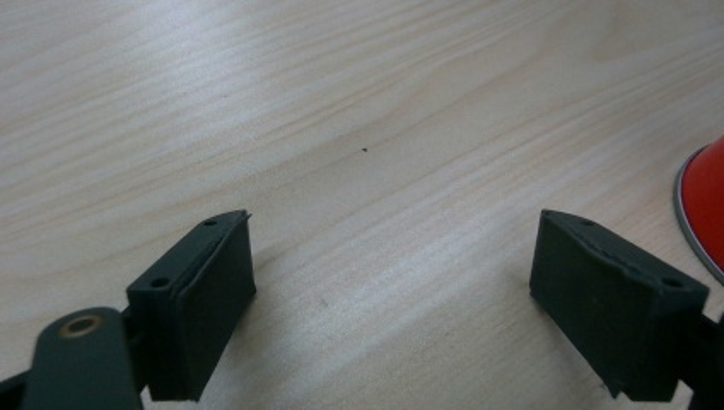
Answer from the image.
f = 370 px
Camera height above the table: 4.0 inches
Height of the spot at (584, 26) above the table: 0.0 inches
